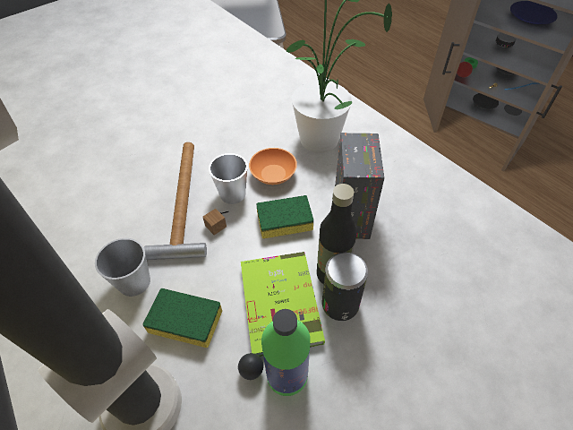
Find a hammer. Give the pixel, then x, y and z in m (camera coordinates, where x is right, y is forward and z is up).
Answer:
(179, 218), at (-0.205, 0.866, -0.006)

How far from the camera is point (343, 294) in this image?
0.68m

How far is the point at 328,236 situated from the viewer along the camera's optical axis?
27.04 inches

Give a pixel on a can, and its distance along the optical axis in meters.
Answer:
(344, 286), 0.663 meters

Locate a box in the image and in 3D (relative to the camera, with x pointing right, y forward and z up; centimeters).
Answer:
(362, 176), at (12.5, 72.0, 6.2)

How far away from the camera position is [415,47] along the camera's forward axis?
260.1 cm

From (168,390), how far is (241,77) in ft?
2.66

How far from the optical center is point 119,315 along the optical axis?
773 mm

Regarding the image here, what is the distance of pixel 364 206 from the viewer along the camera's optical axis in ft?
2.55

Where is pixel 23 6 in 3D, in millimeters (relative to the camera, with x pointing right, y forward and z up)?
(-791, 1380, 628)

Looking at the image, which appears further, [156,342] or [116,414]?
[156,342]

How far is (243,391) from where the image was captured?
0.69 m

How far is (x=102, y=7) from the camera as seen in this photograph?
1.40m

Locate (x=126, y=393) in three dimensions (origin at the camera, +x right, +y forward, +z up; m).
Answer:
(-0.193, 0.548, -0.217)

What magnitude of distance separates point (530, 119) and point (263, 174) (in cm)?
132.9

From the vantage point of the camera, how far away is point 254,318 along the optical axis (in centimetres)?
74.5

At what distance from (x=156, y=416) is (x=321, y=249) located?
34.4 centimetres

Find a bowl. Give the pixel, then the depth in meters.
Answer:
(272,166), 0.976 meters

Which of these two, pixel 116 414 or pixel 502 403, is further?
pixel 502 403

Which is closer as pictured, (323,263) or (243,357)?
(243,357)

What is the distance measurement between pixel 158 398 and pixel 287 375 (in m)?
0.19
